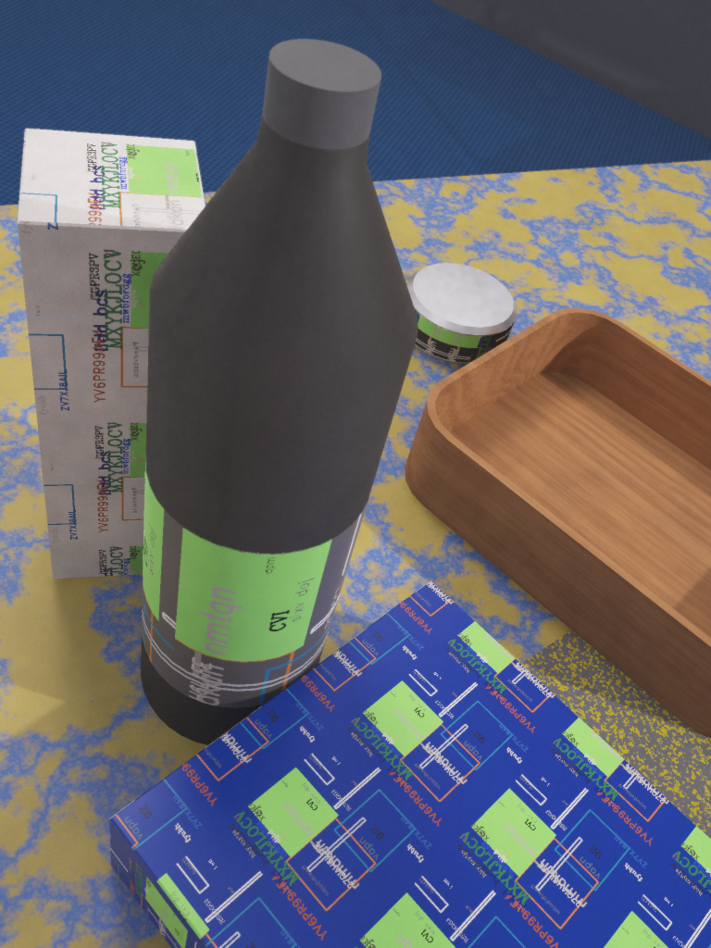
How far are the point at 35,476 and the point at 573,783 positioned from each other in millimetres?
337

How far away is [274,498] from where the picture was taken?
0.979 ft

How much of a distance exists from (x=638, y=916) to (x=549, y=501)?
0.891 feet

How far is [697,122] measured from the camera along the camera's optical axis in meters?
2.703

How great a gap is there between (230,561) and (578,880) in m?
0.195

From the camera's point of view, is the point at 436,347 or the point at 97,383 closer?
the point at 97,383

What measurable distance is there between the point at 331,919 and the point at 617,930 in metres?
0.114

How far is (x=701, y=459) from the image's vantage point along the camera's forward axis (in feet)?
2.069

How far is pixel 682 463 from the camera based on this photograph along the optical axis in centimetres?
62.9

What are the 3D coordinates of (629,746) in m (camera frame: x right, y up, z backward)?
(0.144, -0.143, -0.472)

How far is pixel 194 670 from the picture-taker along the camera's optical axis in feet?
1.263

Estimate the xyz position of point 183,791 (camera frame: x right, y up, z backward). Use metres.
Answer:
(-0.069, -0.127, -0.360)

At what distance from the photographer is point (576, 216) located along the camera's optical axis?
2.784 ft

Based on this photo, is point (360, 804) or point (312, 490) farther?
point (360, 804)

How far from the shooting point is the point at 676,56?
8.690 feet

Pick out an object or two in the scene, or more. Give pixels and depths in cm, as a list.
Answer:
- bottle (268,399): 26.6 cm

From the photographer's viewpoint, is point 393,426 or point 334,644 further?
point 393,426

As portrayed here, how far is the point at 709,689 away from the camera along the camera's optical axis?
0.464m
